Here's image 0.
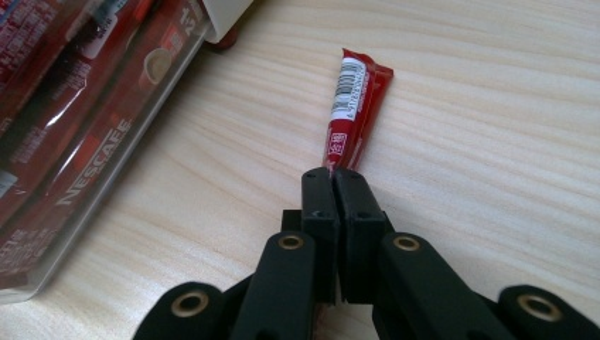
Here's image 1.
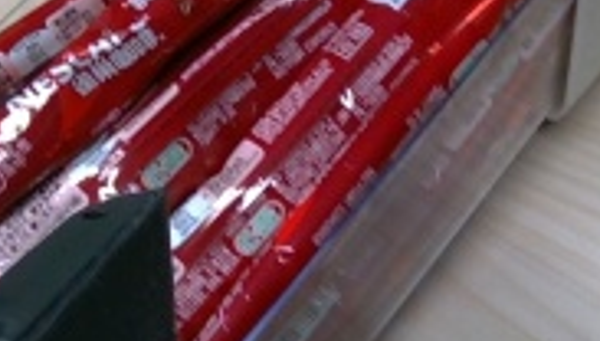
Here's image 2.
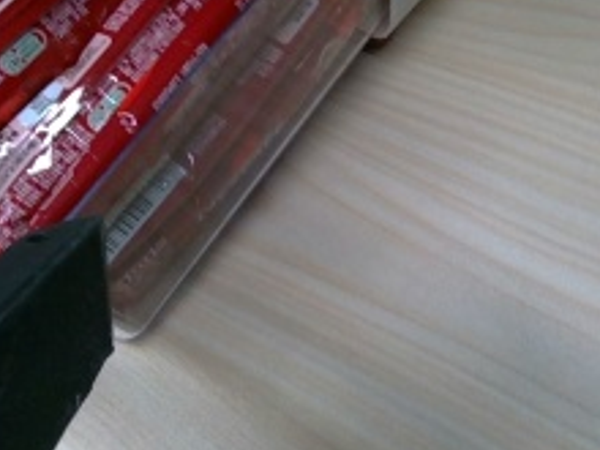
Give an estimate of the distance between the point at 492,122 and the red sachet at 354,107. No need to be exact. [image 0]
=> Around 6 cm, point to point.
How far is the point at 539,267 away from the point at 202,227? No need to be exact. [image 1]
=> About 10 cm.
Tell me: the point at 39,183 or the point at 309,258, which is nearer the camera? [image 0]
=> Pretty sure it's the point at 309,258.
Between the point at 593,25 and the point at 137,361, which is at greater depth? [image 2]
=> The point at 593,25, I'd say.
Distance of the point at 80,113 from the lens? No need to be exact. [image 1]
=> I'd estimate 18 cm.
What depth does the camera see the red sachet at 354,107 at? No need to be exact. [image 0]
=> Estimated at 11 cm.
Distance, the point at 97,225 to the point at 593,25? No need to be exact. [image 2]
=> Looks like 21 cm.
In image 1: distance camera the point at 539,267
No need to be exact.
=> Looks like 20 cm.
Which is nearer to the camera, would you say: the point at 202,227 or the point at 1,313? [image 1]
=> I'd say the point at 1,313.
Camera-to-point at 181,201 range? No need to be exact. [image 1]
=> About 16 cm from the camera.
